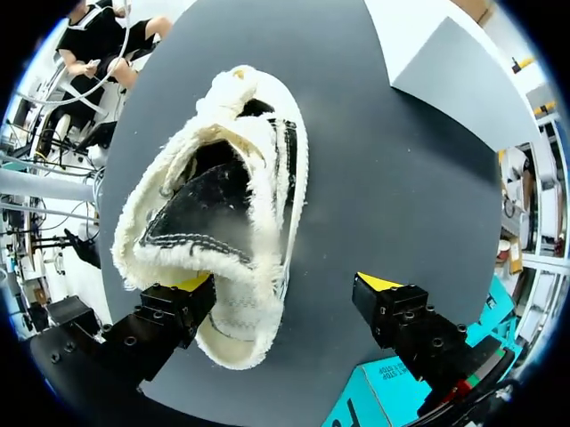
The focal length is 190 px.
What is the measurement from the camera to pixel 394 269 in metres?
0.168

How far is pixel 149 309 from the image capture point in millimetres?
57

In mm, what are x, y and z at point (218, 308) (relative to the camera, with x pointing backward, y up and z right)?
(-155, -94, -64)

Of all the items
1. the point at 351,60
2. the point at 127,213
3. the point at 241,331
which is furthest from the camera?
the point at 351,60

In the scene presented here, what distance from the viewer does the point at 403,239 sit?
169mm

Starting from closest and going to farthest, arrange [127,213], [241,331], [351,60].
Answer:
[127,213] < [241,331] < [351,60]

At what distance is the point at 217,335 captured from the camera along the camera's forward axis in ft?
0.473

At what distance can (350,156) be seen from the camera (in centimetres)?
17.1

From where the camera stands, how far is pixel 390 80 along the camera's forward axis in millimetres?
170

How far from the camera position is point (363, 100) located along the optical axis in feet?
0.567

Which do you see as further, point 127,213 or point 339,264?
point 339,264

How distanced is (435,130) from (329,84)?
0.500ft

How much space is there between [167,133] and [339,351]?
318 millimetres

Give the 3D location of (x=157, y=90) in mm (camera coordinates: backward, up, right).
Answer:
(-172, 165, -175)

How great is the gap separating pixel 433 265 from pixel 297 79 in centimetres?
27.0

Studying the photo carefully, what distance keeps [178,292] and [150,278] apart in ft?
0.096

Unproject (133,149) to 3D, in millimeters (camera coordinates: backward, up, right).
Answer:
(-170, 78, -191)

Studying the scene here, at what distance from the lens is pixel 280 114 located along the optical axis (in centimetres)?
12.1

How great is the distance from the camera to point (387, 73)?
17.4 cm

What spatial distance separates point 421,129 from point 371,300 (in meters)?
0.215

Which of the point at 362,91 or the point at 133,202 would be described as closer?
the point at 133,202

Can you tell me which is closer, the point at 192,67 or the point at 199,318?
the point at 199,318

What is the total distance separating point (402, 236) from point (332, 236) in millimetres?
79
